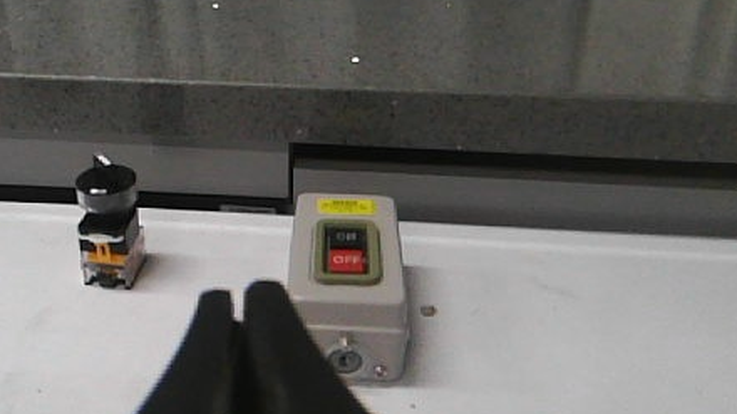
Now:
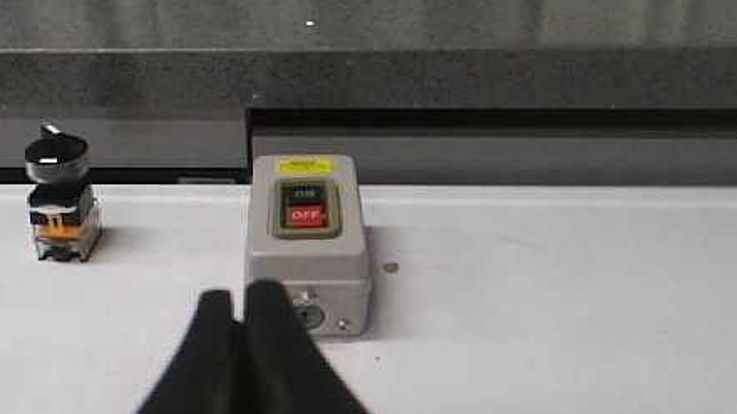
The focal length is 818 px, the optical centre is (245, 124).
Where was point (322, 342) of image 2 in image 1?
[358, 386]
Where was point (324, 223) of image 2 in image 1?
[364, 269]
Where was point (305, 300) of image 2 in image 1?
[344, 346]
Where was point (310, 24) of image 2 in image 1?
[355, 60]
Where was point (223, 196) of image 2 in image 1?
[264, 226]
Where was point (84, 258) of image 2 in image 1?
[129, 286]
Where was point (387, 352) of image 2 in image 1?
[423, 401]
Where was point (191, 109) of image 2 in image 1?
[236, 140]
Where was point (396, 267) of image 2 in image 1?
[433, 311]
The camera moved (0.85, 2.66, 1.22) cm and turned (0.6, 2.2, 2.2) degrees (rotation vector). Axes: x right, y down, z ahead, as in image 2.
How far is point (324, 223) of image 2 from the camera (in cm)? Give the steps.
Same point in image 1: (364, 269)
Lens distortion: small
Corrected for the turn = (364, 269) rotated by (-0.6, -2.2, -2.2) degrees = (338, 273)
Disparity in y = 273 - 223 = 50 px
Pixels from centre = 273 - 124 = 149 px
Depth = (focal length × move down - pixels from centre × move ahead) / disparity = (818 × 2.66 - 149 × 1.22) / 50 = (2175.88 - 181.78) / 50 = 1994.1 / 50 = 39.9 cm
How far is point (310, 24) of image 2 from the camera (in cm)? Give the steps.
Same point in image 1: (355, 60)
Lens distortion: small
Corrected for the turn = (355, 60) rotated by (-0.6, -2.2, -2.2) degrees = (321, 65)
Disparity in y = 65 - 24 = 41 px
Pixels from centre = 65 - 124 = -59 px
Depth = (focal length × move down - pixels from centre × move ahead) / disparity = (818 × 2.66 - (-59) × 1.22) / 41 = (2175.88 - (-71.98)) / 41 = 2247.86 / 41 = 54.8 cm
